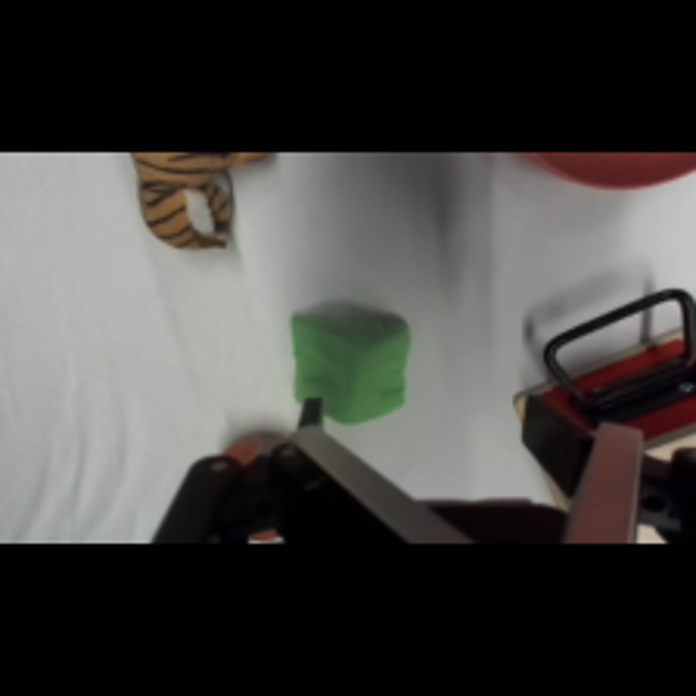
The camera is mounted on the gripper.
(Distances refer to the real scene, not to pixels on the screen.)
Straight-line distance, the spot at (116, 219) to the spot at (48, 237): 0.059 m.
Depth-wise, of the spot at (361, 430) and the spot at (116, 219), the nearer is the spot at (116, 219).
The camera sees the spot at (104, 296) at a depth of 0.312 m.
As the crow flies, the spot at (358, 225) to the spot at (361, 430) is 0.182 m.
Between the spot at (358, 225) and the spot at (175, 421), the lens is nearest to the spot at (358, 225).
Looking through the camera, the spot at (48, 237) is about 0.297 m away.
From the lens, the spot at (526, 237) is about 0.289 m away.
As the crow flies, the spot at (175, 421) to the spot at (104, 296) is 0.125 m.
